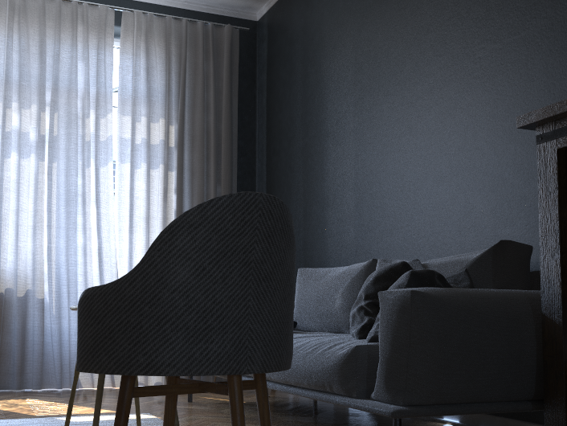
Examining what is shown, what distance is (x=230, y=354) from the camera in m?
1.74

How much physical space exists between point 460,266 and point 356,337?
505mm

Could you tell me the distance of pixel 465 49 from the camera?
3.48m

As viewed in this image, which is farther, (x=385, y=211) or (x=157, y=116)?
(x=157, y=116)

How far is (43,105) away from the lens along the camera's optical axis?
16.3 feet

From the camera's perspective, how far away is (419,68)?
12.5ft

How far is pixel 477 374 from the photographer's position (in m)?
2.26

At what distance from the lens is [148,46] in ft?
17.6

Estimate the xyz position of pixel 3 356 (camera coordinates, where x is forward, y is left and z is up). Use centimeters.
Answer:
(467, 189, -97)

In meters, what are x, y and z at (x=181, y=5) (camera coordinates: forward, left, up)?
(5.73, 0.82, 1.64)

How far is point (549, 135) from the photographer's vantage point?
2.36 m

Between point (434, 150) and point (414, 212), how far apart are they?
343mm

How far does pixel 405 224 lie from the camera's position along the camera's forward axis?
3834 millimetres

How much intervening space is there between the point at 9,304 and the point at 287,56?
2680 millimetres

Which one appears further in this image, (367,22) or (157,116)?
(157,116)

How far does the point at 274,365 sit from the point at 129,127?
3722 mm

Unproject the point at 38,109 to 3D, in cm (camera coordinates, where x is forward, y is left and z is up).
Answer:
(498, 173, 73)

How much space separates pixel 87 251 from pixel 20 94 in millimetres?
1185

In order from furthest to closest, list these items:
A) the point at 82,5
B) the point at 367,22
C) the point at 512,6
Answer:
the point at 82,5, the point at 367,22, the point at 512,6

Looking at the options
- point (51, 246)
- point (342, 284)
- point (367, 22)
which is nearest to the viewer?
point (342, 284)

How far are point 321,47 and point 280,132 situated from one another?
0.79m

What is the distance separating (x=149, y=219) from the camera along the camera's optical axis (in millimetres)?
5181
